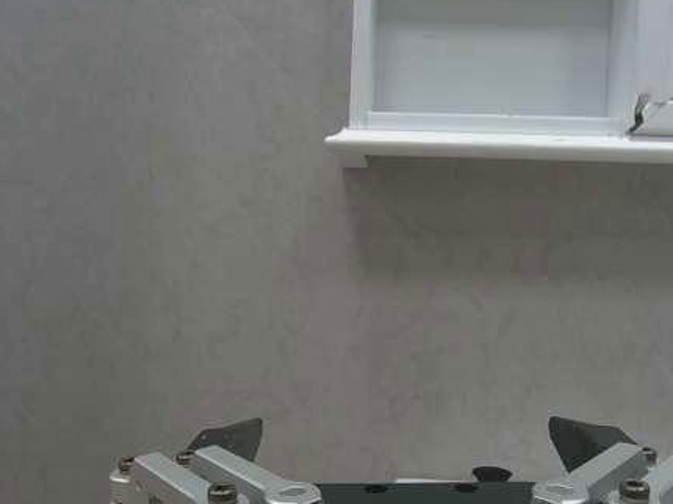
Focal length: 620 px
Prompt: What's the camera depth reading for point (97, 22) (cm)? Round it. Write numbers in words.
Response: Sixty-seven centimetres

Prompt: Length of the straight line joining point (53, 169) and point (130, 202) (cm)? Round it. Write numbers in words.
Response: Nine centimetres

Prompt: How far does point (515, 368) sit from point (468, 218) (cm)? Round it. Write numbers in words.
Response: Eighteen centimetres

